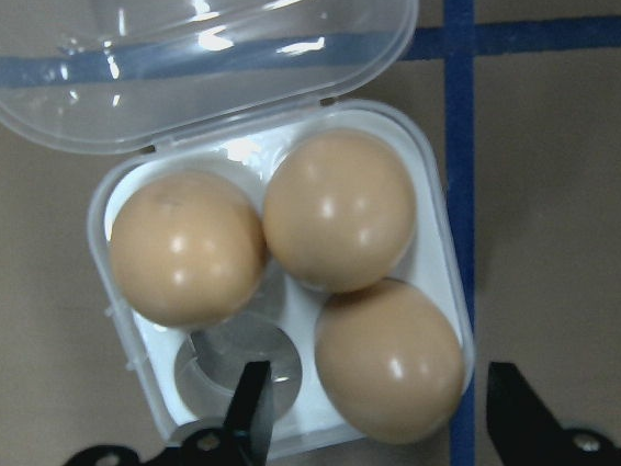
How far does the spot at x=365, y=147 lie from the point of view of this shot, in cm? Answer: 13.1
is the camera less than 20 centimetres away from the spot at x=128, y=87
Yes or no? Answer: Yes.
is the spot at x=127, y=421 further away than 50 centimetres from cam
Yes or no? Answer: No.
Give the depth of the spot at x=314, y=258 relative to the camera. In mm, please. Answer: 126
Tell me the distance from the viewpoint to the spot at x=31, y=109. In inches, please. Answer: 6.8
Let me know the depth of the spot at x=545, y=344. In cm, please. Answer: 19.2
